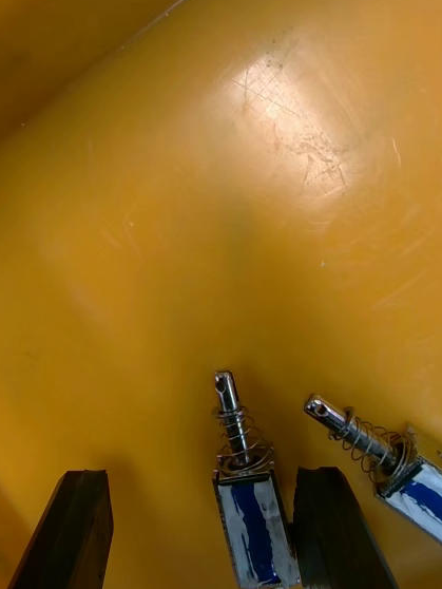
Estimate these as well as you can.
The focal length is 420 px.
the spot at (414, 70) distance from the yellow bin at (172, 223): 64 mm
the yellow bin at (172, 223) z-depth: 101 mm
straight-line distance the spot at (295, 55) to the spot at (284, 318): 61 mm
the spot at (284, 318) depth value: 102 mm
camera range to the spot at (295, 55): 93 mm
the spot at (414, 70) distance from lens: 91 mm
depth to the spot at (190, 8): 92 mm
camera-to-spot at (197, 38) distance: 93 mm
